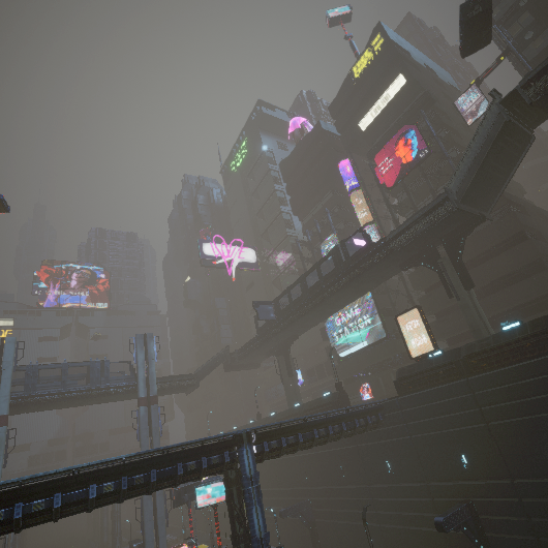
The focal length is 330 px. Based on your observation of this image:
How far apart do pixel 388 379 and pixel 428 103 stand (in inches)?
1265

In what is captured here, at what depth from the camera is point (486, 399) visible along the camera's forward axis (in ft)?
65.3

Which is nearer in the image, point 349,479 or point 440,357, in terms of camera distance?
point 440,357

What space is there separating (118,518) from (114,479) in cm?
5027

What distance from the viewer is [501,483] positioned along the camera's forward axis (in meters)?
18.8

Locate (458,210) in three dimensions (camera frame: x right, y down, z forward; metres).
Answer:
(13.68, -4.66, 24.15)

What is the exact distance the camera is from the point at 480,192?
79.2ft

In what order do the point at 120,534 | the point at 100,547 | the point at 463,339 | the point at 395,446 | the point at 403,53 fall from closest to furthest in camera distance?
the point at 395,446 < the point at 463,339 < the point at 403,53 < the point at 120,534 < the point at 100,547

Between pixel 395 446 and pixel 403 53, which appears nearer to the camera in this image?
pixel 395 446

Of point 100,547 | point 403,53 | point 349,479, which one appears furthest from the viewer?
point 100,547

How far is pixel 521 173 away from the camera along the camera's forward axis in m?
67.5

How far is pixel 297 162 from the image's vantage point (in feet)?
191

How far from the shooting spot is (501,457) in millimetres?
19058

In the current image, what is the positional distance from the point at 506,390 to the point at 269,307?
26849mm

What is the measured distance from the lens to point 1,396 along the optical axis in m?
33.3

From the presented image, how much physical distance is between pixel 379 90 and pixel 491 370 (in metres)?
37.8

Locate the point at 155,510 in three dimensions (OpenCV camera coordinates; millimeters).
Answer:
(-12431, 25035, 34388)

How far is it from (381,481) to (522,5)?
42.6 meters

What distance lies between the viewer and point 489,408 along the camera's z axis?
64.6 ft

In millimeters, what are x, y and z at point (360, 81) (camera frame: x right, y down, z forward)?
(12254, -26934, 47220)

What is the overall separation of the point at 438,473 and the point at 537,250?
19.8 meters

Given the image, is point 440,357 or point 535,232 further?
point 535,232

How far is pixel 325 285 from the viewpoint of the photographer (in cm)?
3452
